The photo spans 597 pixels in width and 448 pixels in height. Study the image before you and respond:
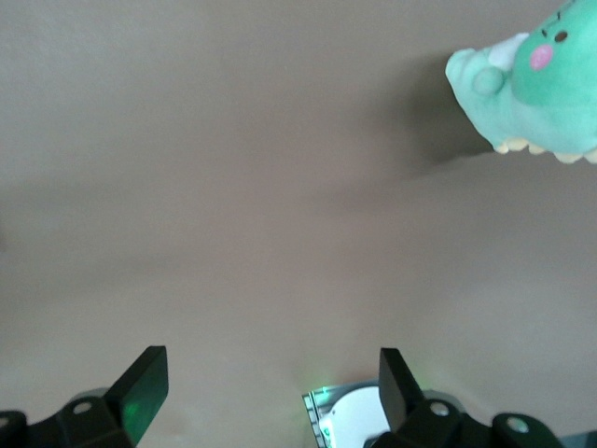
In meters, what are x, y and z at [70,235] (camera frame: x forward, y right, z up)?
(0.479, -0.308, -0.014)

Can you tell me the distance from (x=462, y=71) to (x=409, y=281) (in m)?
0.30

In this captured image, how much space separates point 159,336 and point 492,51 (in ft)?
1.89

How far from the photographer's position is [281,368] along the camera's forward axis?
0.61m

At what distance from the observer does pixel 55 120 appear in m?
0.42

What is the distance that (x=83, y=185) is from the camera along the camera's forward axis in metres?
0.45

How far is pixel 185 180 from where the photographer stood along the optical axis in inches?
18.02

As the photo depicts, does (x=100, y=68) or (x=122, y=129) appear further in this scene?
(x=122, y=129)

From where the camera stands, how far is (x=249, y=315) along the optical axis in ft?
1.82

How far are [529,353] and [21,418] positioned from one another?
0.74 metres

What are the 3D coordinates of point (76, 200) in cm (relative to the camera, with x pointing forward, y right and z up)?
(45.9, -28.8, 3.2)

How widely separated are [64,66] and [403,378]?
18.16 inches

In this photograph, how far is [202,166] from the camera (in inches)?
17.78

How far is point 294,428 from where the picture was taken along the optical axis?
0.68 m

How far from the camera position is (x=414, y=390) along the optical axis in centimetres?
11.5

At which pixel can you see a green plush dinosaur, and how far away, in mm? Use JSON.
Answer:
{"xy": [532, 84], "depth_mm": 296}

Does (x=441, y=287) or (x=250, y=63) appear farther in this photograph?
(x=441, y=287)

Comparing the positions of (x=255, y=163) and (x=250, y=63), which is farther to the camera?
(x=255, y=163)
